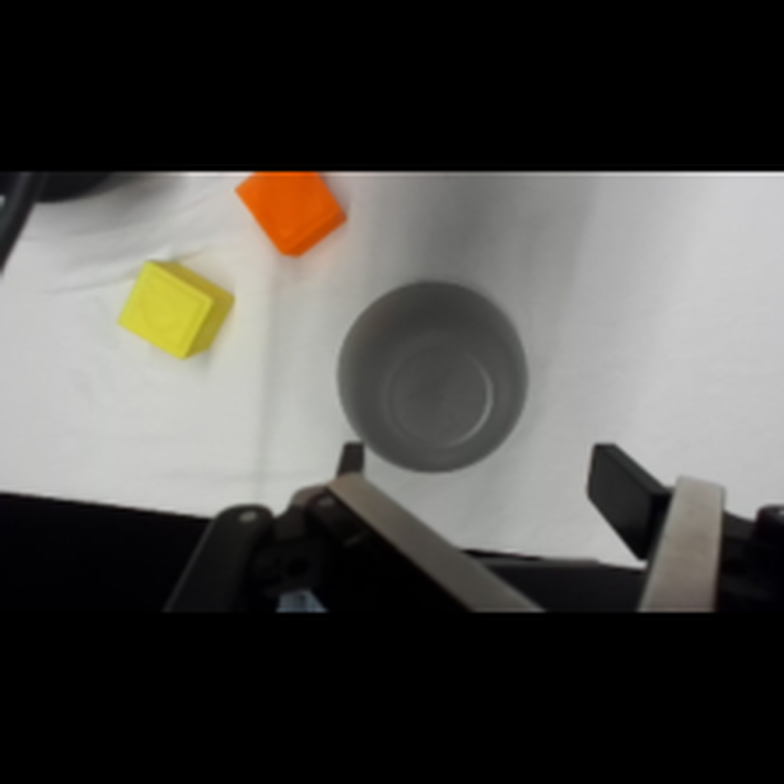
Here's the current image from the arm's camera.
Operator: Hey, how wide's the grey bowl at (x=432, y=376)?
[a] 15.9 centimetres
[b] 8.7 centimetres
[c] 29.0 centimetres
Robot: a
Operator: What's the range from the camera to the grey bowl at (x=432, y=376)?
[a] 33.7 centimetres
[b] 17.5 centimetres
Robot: a
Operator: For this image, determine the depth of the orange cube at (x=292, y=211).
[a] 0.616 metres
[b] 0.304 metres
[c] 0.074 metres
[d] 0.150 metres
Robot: b
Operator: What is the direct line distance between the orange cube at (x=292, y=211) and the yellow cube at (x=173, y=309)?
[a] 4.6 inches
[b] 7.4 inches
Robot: a
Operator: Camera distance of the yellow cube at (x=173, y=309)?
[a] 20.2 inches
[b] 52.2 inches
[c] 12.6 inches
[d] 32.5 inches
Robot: c
